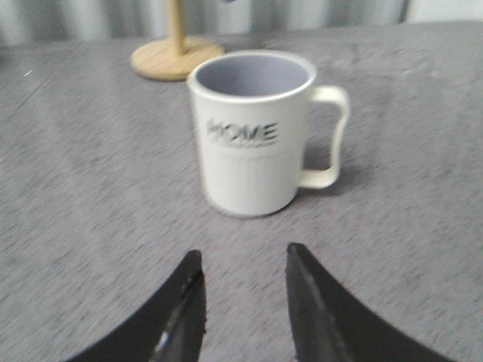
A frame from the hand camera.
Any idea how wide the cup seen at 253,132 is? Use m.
It's about 0.104 m across.
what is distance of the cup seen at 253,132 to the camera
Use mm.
Looks like 231 mm.
